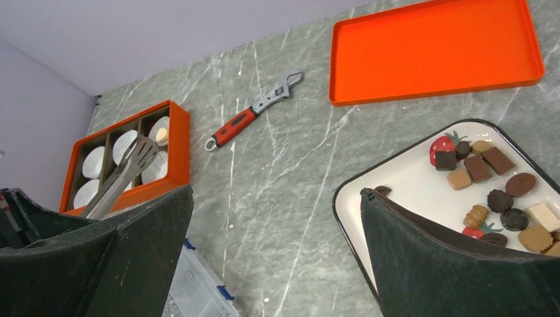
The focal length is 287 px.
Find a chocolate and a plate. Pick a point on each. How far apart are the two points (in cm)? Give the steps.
Chocolate: at (477, 168), depth ≈ 39.0 cm
Plate: at (403, 185), depth ≈ 43.4 cm
Difference across the image ≈ 8.9 cm
Depth difference = 43.4 - 39.0 = 4.4 cm
Total distance = √(difference across the image² + depth difference²) = √(8.9² + 4.4²) = 9.9 cm
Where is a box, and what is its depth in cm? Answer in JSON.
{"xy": [182, 152], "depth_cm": 61.5}
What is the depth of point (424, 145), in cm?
43.6
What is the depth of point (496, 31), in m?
0.472
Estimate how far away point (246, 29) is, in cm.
67.7
